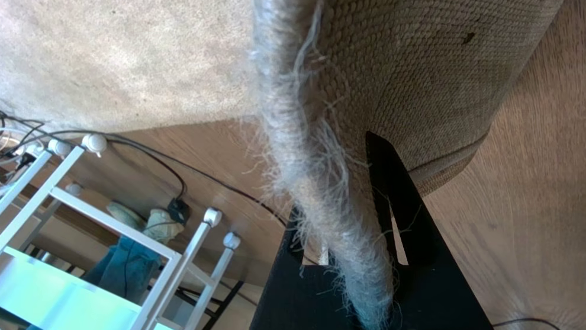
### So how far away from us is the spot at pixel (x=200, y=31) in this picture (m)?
0.452 m

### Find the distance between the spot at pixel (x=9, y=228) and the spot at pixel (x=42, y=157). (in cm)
26.6 cm

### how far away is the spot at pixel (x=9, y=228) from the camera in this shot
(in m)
0.798 m

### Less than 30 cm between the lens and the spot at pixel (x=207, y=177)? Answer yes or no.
No

